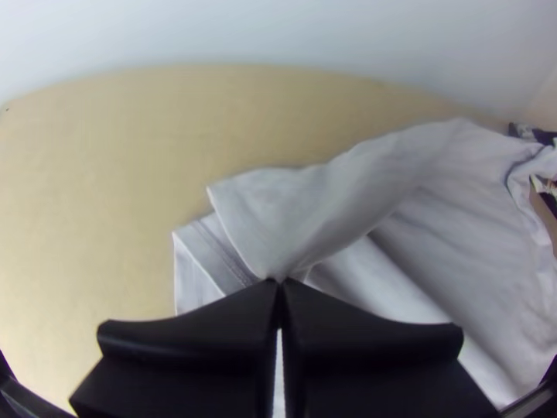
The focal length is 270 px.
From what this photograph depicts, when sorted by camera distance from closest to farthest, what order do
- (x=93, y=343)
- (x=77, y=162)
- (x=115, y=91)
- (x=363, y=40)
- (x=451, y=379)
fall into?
(x=451, y=379), (x=93, y=343), (x=77, y=162), (x=115, y=91), (x=363, y=40)

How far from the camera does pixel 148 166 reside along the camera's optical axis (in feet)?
0.689

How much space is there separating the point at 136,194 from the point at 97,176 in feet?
0.156

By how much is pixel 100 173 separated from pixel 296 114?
21.0 cm

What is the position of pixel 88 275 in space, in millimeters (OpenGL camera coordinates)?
(-137, -47, -153)

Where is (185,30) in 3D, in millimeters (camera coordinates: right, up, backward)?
(-149, 287, -340)

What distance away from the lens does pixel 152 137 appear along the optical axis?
8.93 inches

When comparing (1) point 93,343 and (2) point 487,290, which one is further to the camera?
(2) point 487,290

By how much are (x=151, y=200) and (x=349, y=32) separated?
436 mm

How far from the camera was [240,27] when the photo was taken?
359mm

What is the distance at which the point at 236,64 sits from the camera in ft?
1.050

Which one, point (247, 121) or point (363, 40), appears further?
point (363, 40)

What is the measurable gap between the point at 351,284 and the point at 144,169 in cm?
19.4

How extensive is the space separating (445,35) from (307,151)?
48.5cm

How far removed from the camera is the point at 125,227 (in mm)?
179

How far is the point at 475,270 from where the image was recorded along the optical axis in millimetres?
225

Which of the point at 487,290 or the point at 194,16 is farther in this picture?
the point at 194,16

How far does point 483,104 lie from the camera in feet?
2.003

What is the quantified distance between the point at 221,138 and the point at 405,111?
0.284 meters

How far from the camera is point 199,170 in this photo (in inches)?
8.60

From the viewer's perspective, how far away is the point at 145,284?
6.37 inches

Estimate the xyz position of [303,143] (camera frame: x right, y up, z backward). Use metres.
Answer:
(0.025, 0.065, -0.261)

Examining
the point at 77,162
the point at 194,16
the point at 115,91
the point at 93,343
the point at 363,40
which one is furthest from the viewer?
the point at 363,40
